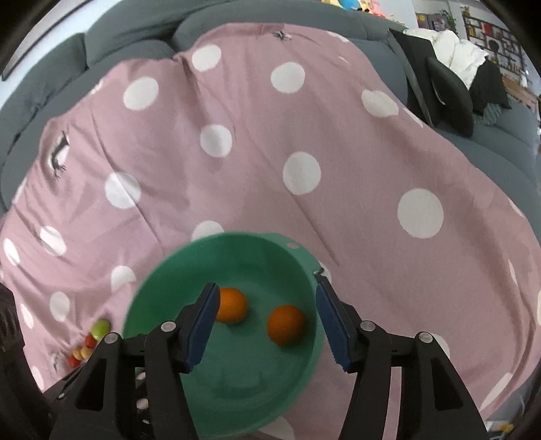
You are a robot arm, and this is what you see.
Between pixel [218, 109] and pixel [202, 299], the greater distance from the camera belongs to pixel [218, 109].
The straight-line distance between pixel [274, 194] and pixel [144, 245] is 255 millimetres.
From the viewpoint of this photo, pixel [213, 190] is 363 millimetres away.
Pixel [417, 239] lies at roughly 222 millimetres from the camera.
